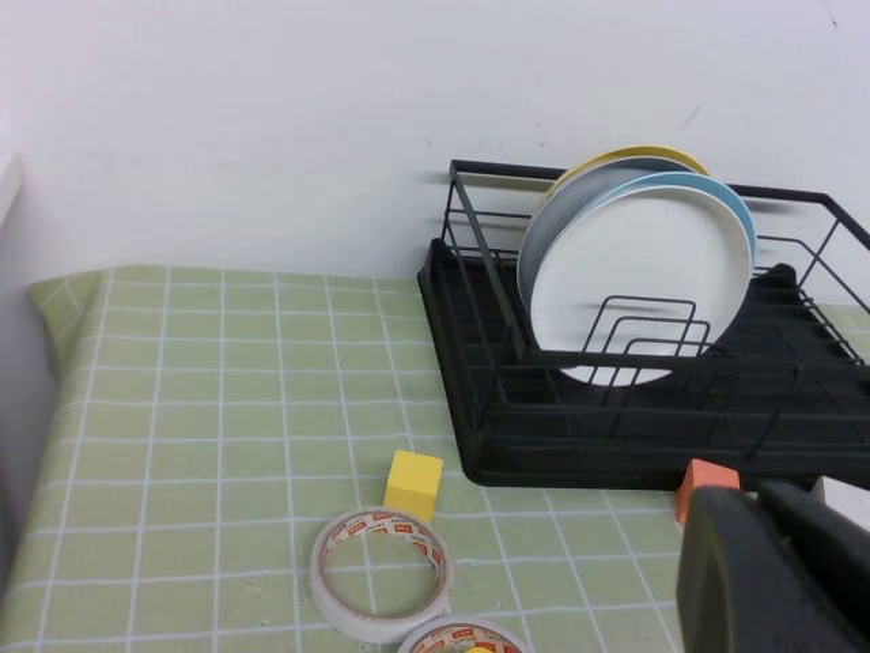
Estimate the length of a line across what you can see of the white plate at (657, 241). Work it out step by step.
Physical size ≈ 19.1 cm
Edge pixels: (541, 265), (751, 274)
Apparent size = √((751 − 541)² + (274 − 265)²) = 210 px
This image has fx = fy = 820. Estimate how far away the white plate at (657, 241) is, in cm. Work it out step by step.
Depth = focal length × physical size / apparent size = 820 × 19.1 / 210 = 74.6 cm
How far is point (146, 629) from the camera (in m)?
0.489
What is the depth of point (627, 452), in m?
0.631
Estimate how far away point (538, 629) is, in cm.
53.2
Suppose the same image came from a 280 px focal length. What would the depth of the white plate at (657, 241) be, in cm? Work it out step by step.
Depth = focal length × physical size / apparent size = 280 × 19.1 / 210 = 25.5 cm
